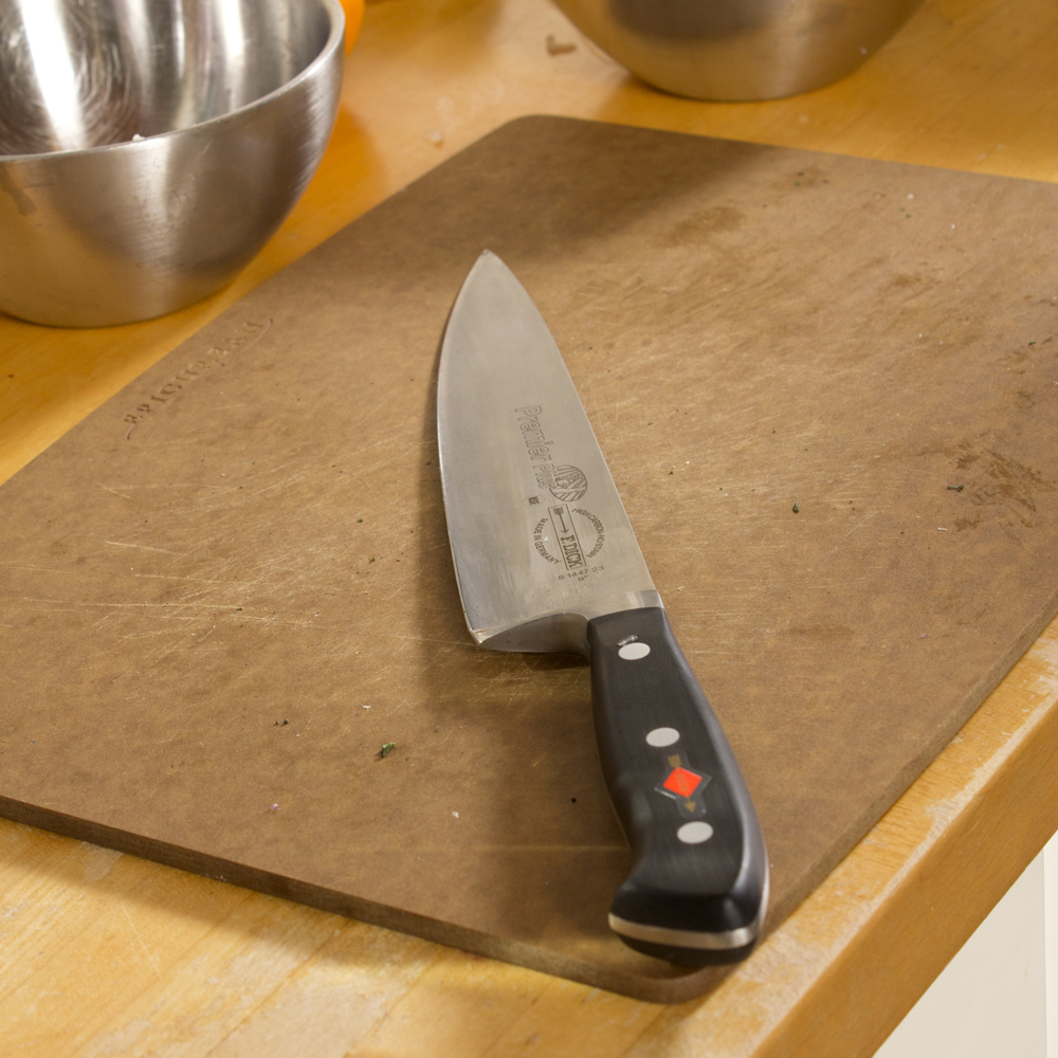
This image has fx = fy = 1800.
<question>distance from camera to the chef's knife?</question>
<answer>489 mm</answer>
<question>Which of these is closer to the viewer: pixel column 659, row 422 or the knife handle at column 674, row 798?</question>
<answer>the knife handle at column 674, row 798</answer>
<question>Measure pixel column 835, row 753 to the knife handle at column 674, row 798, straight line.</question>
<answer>62 mm</answer>
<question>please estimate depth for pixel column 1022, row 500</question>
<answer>531 mm</answer>
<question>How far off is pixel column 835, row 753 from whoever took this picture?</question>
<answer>466 mm</answer>
